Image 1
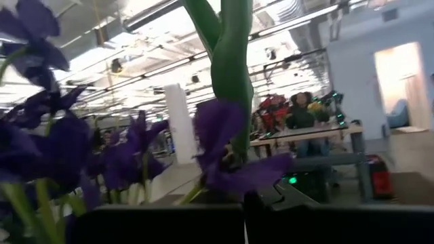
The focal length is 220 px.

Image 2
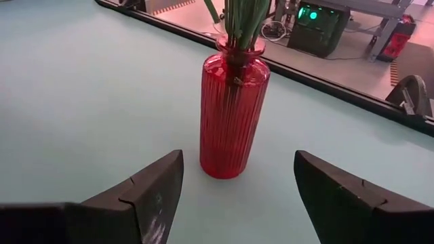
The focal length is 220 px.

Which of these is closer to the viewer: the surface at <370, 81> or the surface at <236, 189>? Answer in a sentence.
The surface at <236, 189> is nearer the lens.
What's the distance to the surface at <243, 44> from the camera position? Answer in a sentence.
Its depth is about 13 cm.
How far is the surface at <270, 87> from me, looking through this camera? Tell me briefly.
Depth: 35 cm.
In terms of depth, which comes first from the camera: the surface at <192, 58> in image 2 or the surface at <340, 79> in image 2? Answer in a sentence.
The surface at <192, 58> in image 2 is closer to the camera.
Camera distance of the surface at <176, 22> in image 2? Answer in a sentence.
That's 254 cm.
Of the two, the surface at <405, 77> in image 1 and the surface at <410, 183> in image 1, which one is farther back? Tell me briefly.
The surface at <405, 77> in image 1, I'd say.
